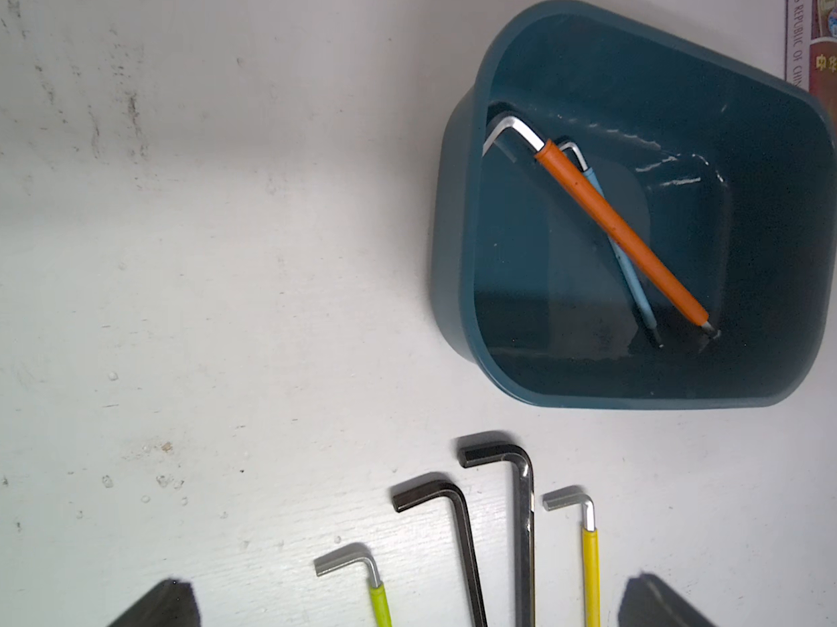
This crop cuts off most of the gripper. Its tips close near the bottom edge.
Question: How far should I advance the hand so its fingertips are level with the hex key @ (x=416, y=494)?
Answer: 12.6 centimetres

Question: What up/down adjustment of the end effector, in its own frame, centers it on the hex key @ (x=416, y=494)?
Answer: down 9.6 centimetres

